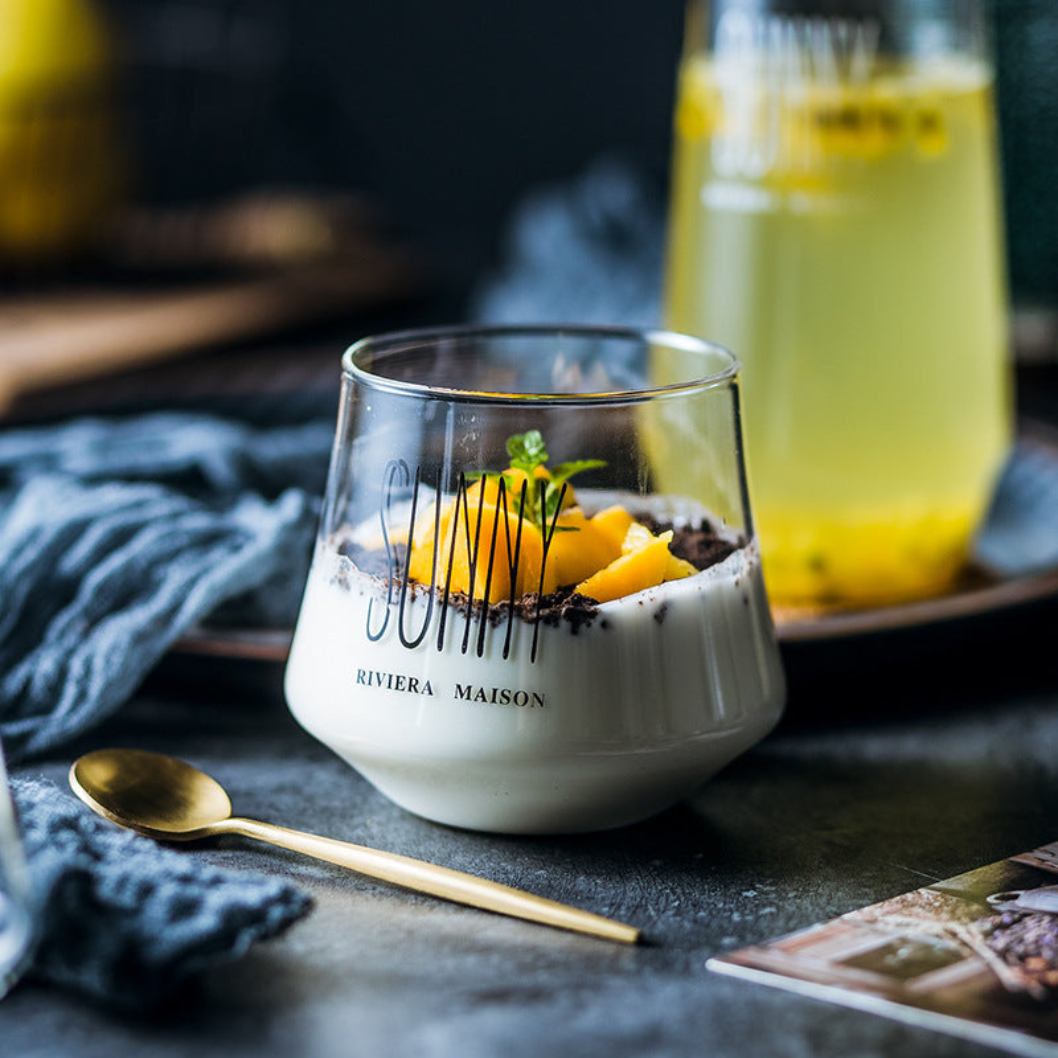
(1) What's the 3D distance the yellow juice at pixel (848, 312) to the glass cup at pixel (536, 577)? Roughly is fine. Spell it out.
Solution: sixteen centimetres
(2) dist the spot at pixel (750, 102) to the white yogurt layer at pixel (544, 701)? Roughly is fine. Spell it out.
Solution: nineteen centimetres
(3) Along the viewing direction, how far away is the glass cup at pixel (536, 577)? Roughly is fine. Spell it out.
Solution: forty-four centimetres
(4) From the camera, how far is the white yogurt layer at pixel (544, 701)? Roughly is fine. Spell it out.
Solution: forty-four centimetres
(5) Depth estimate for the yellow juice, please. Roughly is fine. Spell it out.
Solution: fifty-seven centimetres
